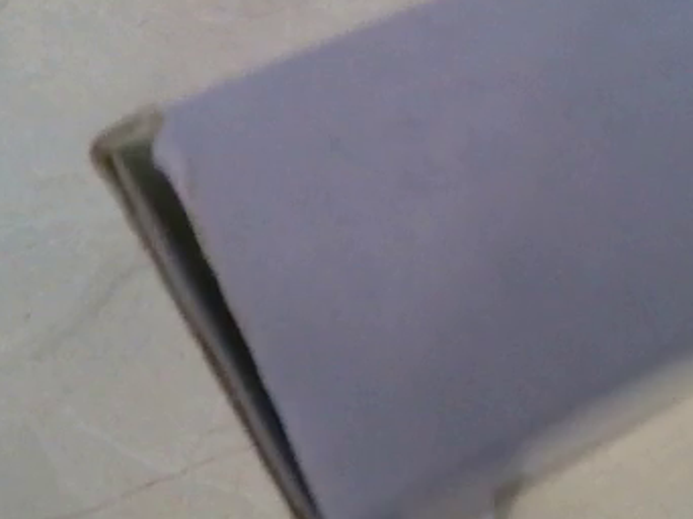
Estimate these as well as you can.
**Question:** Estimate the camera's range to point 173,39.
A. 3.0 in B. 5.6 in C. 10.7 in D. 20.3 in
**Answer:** C

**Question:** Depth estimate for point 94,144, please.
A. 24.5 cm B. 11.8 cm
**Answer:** A

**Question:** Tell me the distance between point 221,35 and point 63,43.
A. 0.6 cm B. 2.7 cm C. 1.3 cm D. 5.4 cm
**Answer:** D

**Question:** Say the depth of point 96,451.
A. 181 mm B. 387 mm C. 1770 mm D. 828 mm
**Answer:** A

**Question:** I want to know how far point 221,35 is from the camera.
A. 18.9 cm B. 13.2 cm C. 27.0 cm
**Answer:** C

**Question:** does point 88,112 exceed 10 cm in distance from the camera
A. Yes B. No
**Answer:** A

